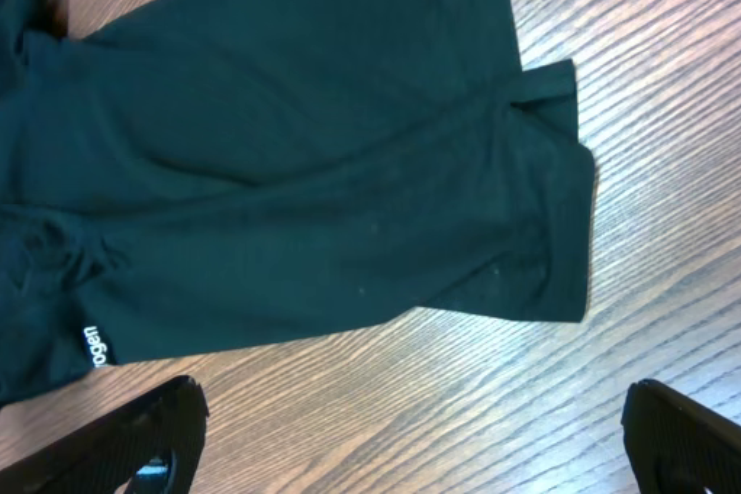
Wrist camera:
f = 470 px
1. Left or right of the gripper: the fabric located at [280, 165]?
The fabric located at [280, 165]? left.
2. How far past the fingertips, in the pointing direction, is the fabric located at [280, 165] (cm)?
26.3cm in the pointing direction.
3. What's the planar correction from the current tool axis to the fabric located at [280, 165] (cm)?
Move 10.0cm to the left and 2.9cm down.
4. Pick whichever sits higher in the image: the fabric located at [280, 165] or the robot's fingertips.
The fabric located at [280, 165] is higher in the image.
